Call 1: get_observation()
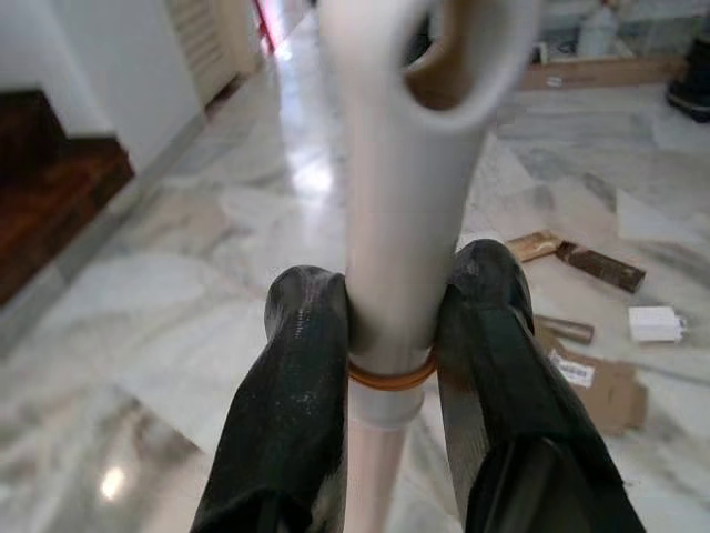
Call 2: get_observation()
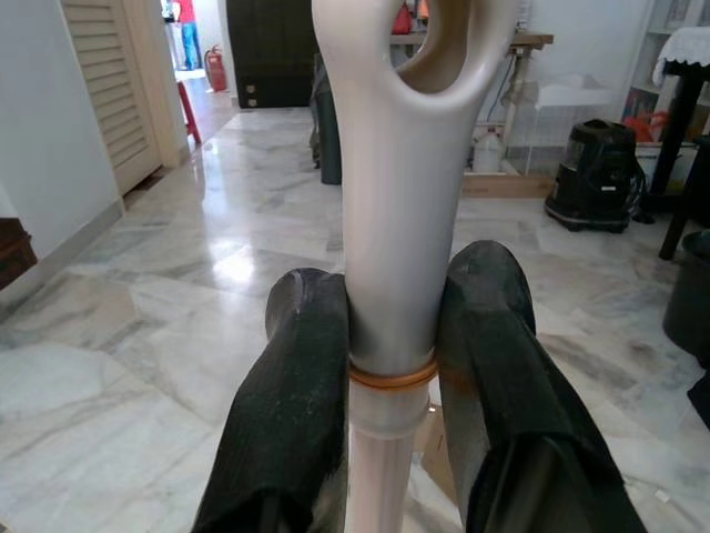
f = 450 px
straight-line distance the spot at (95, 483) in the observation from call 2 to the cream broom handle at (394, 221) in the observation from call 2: 1100 millimeters.
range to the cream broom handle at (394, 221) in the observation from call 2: 76 millimeters.
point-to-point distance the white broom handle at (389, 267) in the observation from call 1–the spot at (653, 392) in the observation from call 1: 1001 millimeters.
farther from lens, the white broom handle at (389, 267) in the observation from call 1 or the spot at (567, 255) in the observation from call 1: The spot at (567, 255) in the observation from call 1.
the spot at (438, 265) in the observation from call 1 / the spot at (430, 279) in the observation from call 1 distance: 3 millimeters.
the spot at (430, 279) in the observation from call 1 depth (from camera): 84 millimeters.
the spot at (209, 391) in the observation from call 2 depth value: 1125 millimeters.
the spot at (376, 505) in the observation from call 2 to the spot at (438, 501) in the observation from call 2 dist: 851 millimeters.
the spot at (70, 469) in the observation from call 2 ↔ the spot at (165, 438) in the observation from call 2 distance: 187 millimeters.
